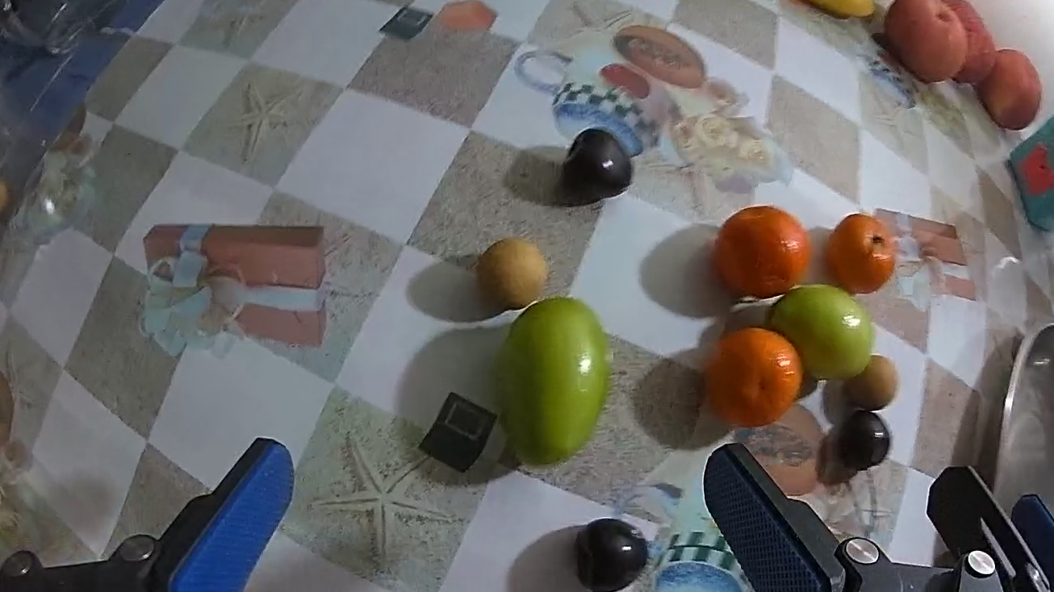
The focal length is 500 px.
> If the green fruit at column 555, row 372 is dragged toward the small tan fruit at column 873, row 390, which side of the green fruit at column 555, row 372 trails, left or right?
left
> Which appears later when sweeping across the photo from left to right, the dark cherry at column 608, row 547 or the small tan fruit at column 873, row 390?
the small tan fruit
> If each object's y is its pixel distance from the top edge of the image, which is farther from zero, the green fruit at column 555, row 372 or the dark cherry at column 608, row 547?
the dark cherry
